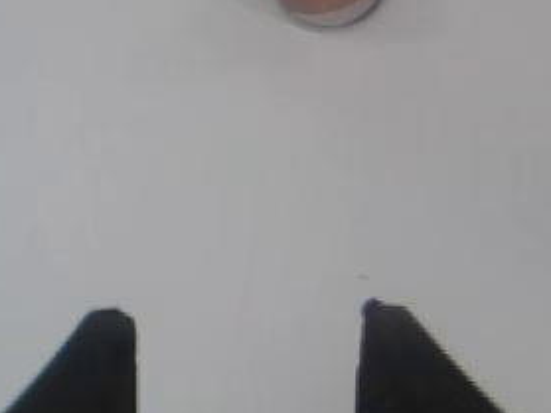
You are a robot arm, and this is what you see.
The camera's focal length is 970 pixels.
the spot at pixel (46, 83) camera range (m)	0.456
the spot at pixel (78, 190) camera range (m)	0.422
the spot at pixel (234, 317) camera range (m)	0.389
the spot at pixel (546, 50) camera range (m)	0.462
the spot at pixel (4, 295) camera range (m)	0.395
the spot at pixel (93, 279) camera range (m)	0.398
